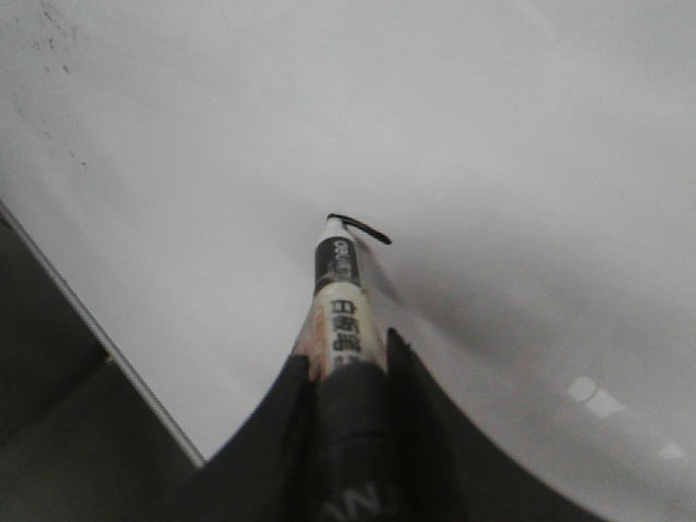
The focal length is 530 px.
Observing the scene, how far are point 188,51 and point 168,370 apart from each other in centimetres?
22.9

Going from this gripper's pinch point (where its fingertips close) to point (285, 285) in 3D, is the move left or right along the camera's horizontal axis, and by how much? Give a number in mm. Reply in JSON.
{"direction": "left", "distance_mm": 29}

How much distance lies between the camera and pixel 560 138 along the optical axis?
0.130m

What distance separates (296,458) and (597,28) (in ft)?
0.347

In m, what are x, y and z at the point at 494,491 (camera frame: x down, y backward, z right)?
(0.030, -0.066, 0.018)

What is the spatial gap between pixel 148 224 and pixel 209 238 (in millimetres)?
60

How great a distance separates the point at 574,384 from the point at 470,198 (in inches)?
2.35

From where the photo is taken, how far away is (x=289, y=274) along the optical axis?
22.7 centimetres

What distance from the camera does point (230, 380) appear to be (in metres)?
0.303

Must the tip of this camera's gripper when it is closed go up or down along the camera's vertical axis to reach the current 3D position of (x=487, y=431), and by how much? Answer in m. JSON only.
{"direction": "down", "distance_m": 0.029}

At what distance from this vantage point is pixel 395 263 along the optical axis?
184mm

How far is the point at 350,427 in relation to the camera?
0.263ft

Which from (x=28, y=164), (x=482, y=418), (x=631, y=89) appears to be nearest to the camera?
(x=631, y=89)

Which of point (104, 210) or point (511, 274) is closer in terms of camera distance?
point (511, 274)

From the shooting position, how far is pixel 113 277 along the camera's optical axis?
0.370m

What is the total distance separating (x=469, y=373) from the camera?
0.584 feet

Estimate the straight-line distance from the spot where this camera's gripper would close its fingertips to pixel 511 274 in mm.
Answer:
63

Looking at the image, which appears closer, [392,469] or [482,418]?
[392,469]

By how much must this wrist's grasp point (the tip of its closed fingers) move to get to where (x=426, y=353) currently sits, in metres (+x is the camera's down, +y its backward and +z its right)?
(0.005, -0.072, 0.026)

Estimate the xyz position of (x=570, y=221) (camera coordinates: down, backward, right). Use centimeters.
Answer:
(-0.7, -13.6, 5.7)

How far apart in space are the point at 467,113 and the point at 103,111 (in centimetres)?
21.7

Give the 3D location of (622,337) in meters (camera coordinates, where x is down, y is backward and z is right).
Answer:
(0.023, -0.137, 0.070)

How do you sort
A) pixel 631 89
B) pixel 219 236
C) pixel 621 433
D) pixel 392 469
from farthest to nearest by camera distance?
pixel 219 236
pixel 621 433
pixel 631 89
pixel 392 469

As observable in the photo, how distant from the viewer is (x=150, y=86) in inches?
9.60

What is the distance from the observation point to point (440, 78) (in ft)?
0.478

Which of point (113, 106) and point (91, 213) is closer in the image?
point (113, 106)
